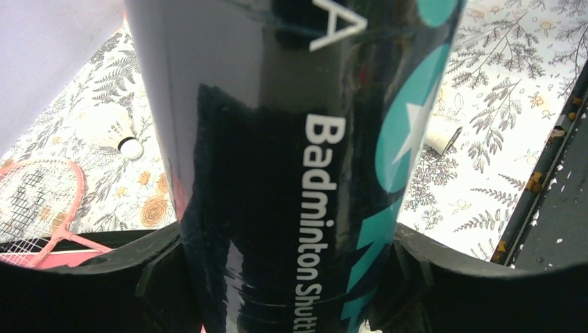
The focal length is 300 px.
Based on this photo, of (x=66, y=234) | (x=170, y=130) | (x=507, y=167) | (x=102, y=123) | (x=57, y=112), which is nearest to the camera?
(x=170, y=130)

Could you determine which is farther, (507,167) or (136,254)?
(507,167)

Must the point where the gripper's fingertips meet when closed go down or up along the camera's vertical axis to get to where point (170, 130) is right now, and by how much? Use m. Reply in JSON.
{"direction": "up", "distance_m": 0.027}

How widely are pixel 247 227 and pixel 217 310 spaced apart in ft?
0.124

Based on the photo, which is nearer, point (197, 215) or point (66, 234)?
point (197, 215)

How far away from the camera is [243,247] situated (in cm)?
6.8

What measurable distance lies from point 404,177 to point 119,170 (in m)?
0.445

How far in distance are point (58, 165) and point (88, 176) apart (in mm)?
78

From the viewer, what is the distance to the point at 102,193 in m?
0.411

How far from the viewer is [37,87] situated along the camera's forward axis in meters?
0.535

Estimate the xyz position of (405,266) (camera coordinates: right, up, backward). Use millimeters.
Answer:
(32, -28, -86)

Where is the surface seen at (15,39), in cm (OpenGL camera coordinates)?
(-46.3, 21.6, -48.9)

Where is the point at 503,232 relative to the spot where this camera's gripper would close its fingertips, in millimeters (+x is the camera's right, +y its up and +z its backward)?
(178, -35, -101)

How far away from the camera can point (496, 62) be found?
313 millimetres

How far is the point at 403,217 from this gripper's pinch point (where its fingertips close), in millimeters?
170

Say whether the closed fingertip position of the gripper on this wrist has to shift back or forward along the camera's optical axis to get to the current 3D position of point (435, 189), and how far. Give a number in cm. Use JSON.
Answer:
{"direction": "forward", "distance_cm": 13.2}

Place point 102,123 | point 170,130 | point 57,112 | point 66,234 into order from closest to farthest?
point 170,130 < point 66,234 < point 102,123 < point 57,112

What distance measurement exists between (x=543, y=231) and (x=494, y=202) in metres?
0.040

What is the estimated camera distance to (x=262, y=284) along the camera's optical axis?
7.3 cm

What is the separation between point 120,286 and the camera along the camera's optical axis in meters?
0.064

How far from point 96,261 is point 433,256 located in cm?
8.7

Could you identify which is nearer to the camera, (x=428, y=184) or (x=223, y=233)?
(x=223, y=233)

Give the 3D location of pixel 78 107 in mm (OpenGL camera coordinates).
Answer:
(-377, 107, -511)

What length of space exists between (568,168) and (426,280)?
0.271 metres

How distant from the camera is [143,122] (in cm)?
44.4

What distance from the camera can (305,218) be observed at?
63 millimetres

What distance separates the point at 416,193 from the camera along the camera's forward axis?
28.5 cm
